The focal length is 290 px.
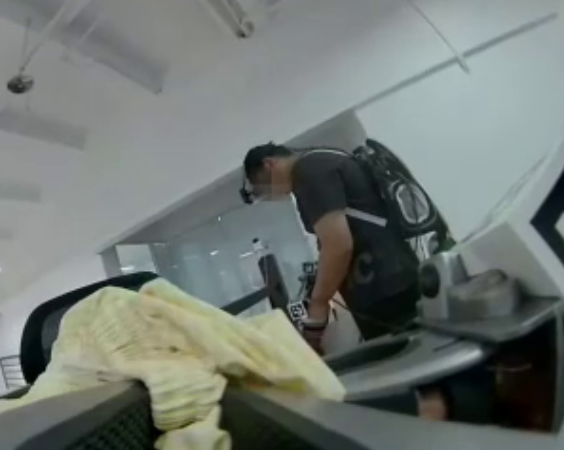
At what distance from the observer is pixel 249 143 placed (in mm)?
2681

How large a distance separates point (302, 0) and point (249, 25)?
588 millimetres

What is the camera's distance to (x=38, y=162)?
2.917m

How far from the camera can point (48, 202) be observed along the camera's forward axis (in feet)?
11.438

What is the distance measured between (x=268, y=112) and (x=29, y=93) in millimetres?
2520

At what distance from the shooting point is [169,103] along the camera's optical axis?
289.5cm

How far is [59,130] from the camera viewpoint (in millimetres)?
2769

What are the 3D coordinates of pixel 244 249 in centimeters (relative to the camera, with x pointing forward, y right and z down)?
(460.8, -59.6, 39.7)

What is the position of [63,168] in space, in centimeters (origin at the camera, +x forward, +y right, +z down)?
(330.7, -311.3, -89.4)

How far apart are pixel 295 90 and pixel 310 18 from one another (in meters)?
0.760

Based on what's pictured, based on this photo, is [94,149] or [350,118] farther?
[94,149]

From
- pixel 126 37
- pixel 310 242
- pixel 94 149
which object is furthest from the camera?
pixel 310 242

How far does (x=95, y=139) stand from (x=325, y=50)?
298.6cm

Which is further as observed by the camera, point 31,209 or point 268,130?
point 31,209

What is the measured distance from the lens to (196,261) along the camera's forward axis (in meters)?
4.804

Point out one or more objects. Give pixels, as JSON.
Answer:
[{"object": "garment", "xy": [179, 382]}, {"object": "person", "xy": [346, 240]}]

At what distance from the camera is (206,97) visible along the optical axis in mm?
2790

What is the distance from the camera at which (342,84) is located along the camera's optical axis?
2465 millimetres
